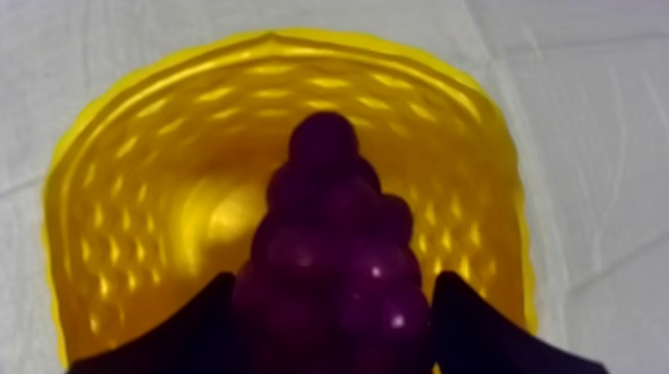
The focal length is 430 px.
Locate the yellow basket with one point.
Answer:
(138,206)

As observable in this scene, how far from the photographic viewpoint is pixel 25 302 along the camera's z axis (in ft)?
0.719

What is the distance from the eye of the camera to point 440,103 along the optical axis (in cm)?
17.8

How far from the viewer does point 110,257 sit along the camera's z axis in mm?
169

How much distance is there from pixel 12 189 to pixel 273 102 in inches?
7.76

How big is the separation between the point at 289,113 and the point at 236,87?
3.9cm

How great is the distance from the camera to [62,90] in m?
0.240

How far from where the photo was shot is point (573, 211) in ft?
0.871

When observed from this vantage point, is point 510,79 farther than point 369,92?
Yes

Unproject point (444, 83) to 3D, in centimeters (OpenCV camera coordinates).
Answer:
(4.5, -4.3, 16.7)

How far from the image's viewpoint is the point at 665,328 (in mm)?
262

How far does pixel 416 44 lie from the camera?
0.270m

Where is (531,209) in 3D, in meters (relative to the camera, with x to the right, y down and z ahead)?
(0.132, 0.015, 0.262)

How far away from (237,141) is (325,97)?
0.186 feet

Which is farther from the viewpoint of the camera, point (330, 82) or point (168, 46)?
point (168, 46)

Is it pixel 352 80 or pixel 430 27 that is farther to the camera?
pixel 430 27

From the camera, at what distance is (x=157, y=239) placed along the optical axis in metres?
0.213

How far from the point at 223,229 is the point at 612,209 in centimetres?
27.5
